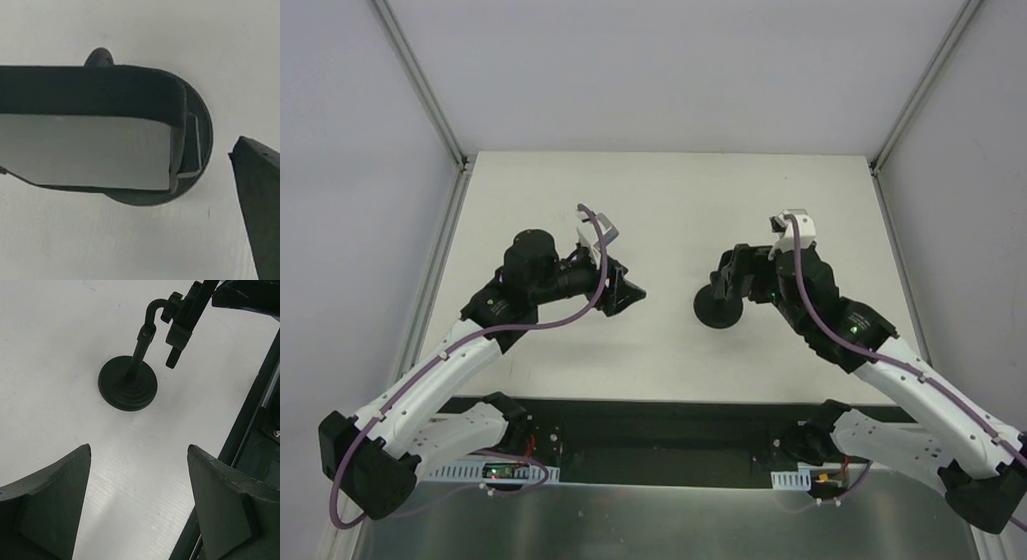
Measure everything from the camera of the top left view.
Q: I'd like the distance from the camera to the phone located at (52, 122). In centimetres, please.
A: 12.2cm.
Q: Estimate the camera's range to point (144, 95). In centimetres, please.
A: 11.5cm.
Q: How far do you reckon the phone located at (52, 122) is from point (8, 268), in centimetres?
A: 29.5cm.
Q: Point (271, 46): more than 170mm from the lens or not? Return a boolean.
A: True
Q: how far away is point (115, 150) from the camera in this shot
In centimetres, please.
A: 15.1cm.
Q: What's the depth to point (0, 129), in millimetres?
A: 130mm.
